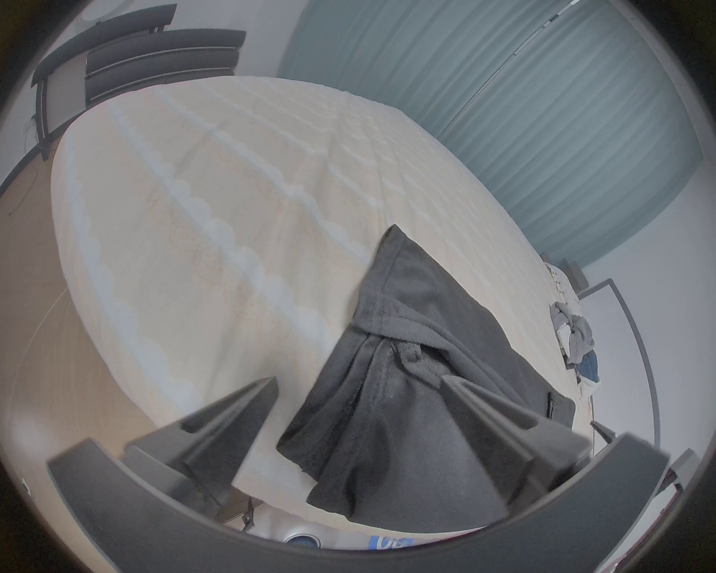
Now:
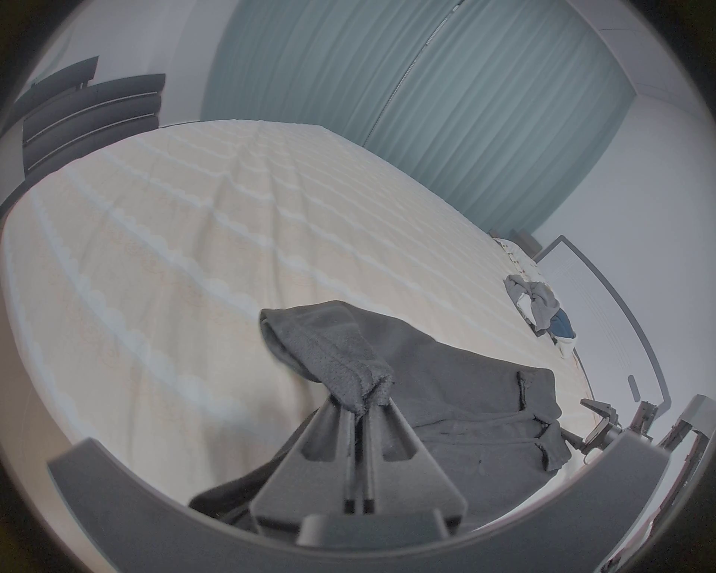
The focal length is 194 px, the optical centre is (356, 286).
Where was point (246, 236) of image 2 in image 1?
[358, 193]
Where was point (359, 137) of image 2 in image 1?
[433, 128]
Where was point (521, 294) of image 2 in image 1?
[563, 324]
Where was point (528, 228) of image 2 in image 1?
[580, 261]
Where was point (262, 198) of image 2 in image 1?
[367, 163]
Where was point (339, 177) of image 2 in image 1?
[424, 163]
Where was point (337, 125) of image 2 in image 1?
[413, 111]
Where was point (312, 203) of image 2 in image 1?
[407, 181]
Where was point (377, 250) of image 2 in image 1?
[459, 240]
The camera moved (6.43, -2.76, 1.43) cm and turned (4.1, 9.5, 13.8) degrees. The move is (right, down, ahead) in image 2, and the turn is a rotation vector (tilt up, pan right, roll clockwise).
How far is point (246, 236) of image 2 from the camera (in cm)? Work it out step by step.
In image 1: (358, 193)
Lens distortion: too large to triangulate
Estimated depth ≈ 18.9 cm
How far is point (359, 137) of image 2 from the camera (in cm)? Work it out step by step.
In image 1: (433, 128)
Lens distortion: too large to triangulate
Estimated depth ≈ 123.3 cm
